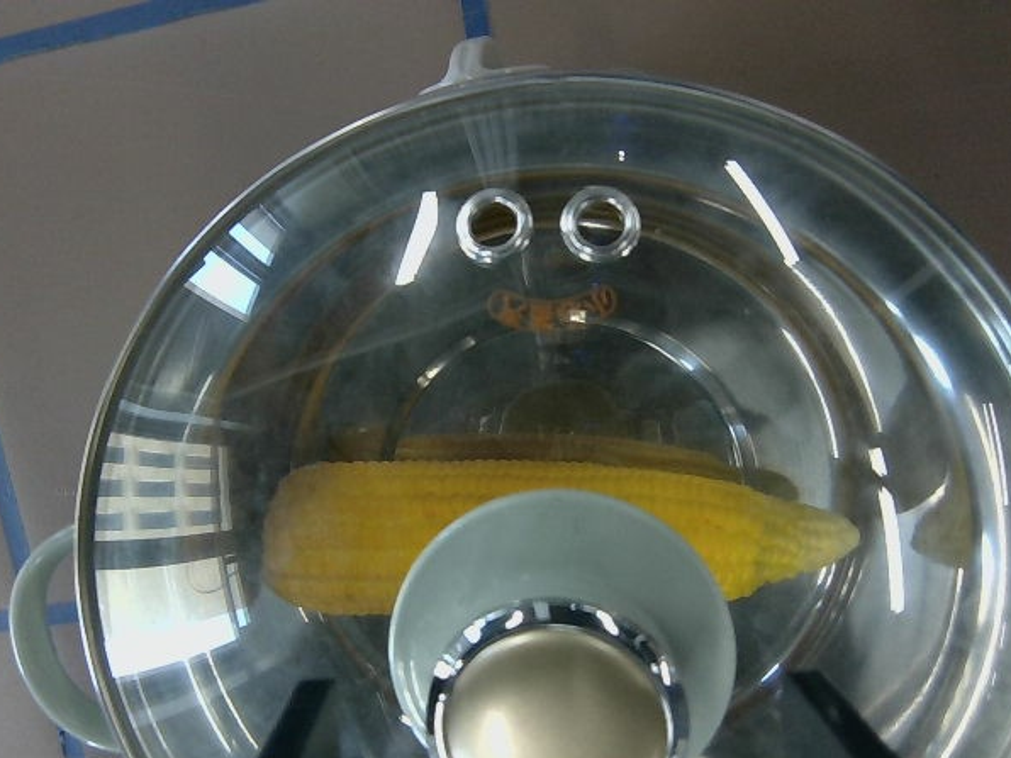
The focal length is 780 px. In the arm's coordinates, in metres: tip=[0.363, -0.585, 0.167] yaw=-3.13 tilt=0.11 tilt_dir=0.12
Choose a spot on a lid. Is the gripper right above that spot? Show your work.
Lid: pixel (489, 338)
Where the gripper would land: (555, 696)
Error right in the picture: about -0.025 m
Error up in the picture: about 0.070 m
Picture right, in the arm's axes = (cos(yaw), sin(yaw)) = (cos(-3.13), sin(-3.13)) = (-1.000, -0.012)
Picture up, in the arm's axes = (-sin(yaw), cos(yaw)) = (0.012, -1.000)
Move = error right * picture right + error up * picture up = -0.025 * (-1.000, -0.012) + 0.070 * (0.012, -1.000) = (0.026, -0.070) m
Target = tip + move = (0.363, -0.585) + (0.026, -0.070) = (0.389, -0.655) m
Length of the move = sqrt(0.026^2 + (-0.070)^2) = 0.075 m
Lined up (within 0.02 m)? 0.075 >= 0.02, so no
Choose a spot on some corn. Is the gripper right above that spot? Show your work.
Corn: pixel (350, 526)
Where the gripper would land: (555, 696)
Error right in the picture: about -0.062 m
Error up in the picture: about 0.017 m
Picture right, in the arm's axes = (cos(yaw), sin(yaw)) = (cos(-3.13), sin(-3.13)) = (-1.000, -0.012)
Picture up, in the arm's axes = (-sin(yaw), cos(yaw)) = (0.012, -1.000)
Move = error right * picture right + error up * picture up = -0.062 * (-1.000, -0.012) + 0.017 * (0.012, -1.000) = (0.062, -0.016) m
Target = tip + move = (0.363, -0.585) + (0.062, -0.016) = (0.425, -0.601) m
Length of the move = sqrt(0.062^2 + (-0.016)^2) = 0.064 m
Lined up (within 0.02 m)? 0.064 >= 0.02, so no
